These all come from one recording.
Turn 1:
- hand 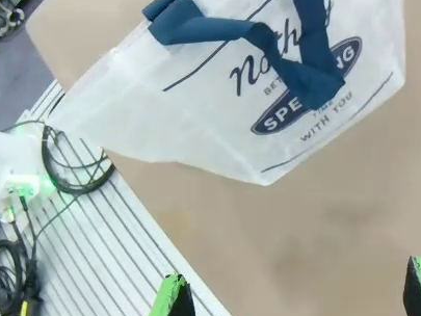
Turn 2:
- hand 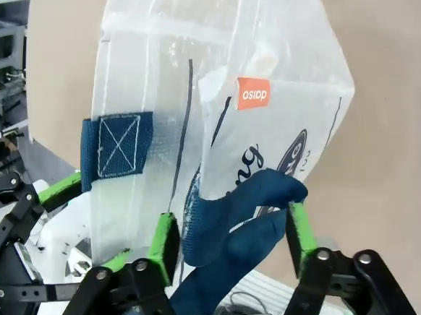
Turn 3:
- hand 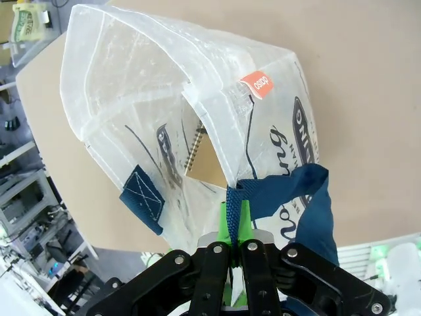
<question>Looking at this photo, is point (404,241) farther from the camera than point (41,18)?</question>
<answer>no</answer>
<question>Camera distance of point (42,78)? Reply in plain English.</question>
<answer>About 0.467 metres from the camera.</answer>
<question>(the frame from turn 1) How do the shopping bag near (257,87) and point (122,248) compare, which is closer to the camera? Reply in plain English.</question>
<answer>The shopping bag near (257,87) is closest.</answer>
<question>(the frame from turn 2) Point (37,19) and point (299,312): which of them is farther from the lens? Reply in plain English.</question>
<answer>Point (37,19) is the more distant one.</answer>
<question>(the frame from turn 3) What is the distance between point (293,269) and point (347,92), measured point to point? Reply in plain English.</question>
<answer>The distance is about 0.339 metres.</answer>
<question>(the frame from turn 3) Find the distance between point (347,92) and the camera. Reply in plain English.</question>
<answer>It's about 0.332 metres away.</answer>
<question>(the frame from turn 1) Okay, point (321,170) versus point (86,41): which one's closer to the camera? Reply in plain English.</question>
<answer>It's point (321,170).</answer>
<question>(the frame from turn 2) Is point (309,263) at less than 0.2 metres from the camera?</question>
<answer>yes</answer>
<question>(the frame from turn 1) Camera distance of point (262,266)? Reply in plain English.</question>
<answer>About 0.484 metres from the camera.</answer>
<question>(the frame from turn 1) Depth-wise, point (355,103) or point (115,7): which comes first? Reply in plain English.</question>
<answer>Point (355,103) is closer to the camera.</answer>
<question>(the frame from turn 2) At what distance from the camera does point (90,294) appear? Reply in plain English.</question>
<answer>0.087 metres, roughly.</answer>
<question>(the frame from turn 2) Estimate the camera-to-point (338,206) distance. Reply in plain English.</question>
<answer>Depth: 0.373 metres.</answer>
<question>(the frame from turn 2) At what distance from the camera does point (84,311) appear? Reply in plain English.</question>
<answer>The depth is 0.079 metres.</answer>
